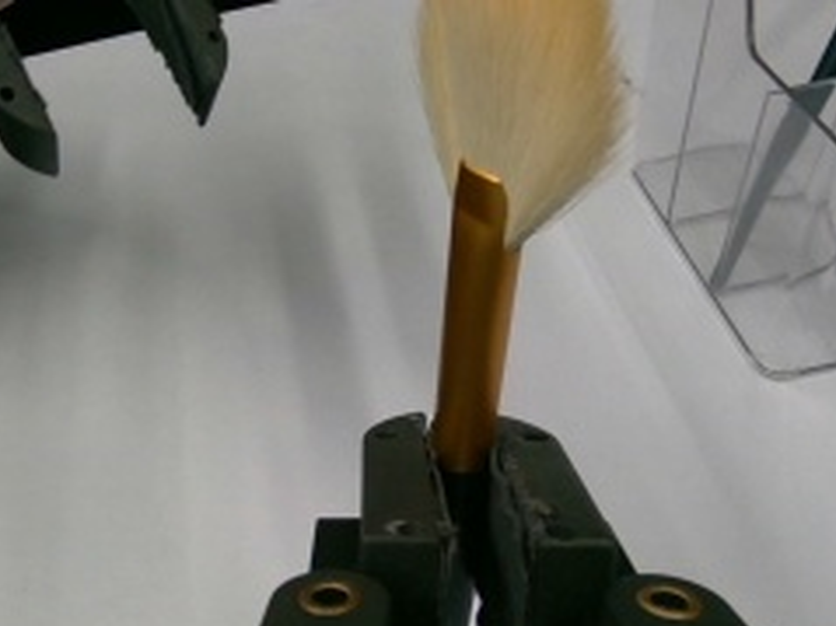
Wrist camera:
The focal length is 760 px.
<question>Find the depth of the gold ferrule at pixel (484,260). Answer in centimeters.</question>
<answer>The camera is 8.3 cm from the gold ferrule at pixel (484,260).</answer>
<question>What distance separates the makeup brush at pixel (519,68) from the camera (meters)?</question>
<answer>The makeup brush at pixel (519,68) sits about 0.078 m away.</answer>
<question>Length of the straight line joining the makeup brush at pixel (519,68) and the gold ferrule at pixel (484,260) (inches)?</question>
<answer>Just about 0.8 in.</answer>
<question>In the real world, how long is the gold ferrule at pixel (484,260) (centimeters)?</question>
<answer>Somewhere around 3.6 cm.</answer>
